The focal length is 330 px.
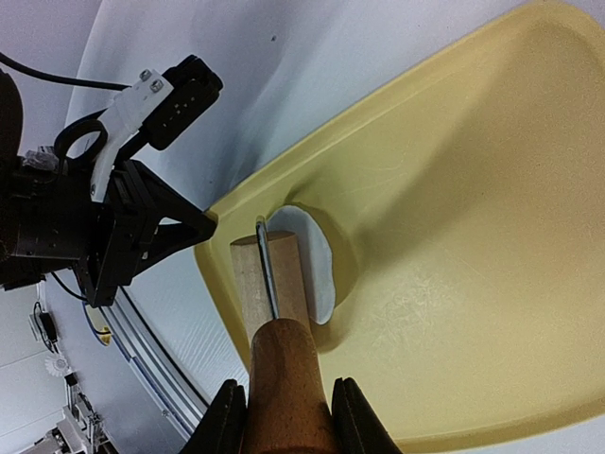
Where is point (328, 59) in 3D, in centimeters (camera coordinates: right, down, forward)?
(1.9, -10.0, 17.6)

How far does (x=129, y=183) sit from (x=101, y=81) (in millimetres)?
277

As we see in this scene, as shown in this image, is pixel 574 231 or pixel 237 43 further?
pixel 237 43

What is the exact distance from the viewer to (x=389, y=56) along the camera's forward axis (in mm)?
157

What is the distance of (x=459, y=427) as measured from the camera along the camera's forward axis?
16.7 cm

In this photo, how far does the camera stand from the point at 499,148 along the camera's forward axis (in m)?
0.137

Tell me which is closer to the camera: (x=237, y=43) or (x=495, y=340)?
(x=495, y=340)

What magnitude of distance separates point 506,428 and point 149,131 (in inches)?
10.80

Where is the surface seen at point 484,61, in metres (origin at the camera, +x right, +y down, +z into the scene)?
(0.095, -0.084, 0.131)

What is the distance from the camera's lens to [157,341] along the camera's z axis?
34.7 centimetres

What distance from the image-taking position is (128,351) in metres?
0.381

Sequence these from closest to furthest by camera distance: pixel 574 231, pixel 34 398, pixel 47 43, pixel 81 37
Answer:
pixel 574 231, pixel 47 43, pixel 81 37, pixel 34 398

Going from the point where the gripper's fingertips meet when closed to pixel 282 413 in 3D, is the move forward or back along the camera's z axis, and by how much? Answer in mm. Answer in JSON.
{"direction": "back", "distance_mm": 29}

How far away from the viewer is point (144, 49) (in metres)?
0.277

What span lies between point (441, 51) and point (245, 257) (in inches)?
5.91

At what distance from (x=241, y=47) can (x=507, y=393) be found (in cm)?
28.7

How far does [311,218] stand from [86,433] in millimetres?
949

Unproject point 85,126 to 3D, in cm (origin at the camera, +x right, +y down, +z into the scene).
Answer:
(-10.7, -5.1, 13.6)

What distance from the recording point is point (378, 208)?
6.99 inches

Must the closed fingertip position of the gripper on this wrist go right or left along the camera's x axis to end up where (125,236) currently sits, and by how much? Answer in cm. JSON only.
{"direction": "left", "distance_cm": 9.2}

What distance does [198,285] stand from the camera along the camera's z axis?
28.1 cm

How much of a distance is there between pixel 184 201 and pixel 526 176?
20.4 cm

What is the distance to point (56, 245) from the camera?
0.473ft

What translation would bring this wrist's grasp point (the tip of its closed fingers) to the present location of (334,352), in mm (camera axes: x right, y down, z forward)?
(24, 34, 117)

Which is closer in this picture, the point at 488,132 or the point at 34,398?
the point at 488,132

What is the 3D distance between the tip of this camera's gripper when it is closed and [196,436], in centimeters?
4.5

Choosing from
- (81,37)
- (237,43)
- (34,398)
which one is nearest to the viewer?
(237,43)
